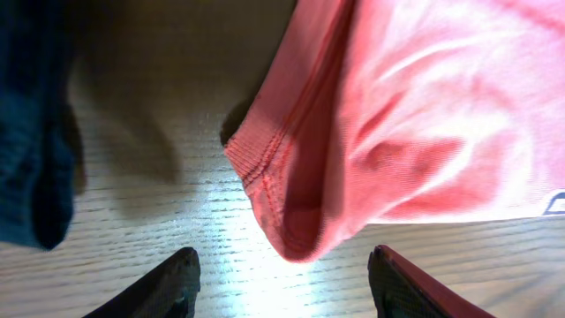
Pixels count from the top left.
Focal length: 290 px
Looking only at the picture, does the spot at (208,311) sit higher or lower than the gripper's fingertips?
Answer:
lower
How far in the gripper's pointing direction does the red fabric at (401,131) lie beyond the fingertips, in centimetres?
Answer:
5.7 centimetres
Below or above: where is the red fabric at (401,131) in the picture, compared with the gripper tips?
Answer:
above
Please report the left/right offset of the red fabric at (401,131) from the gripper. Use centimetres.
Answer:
right by 5.6 centimetres
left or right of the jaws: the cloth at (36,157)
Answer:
left
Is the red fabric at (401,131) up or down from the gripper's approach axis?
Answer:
up
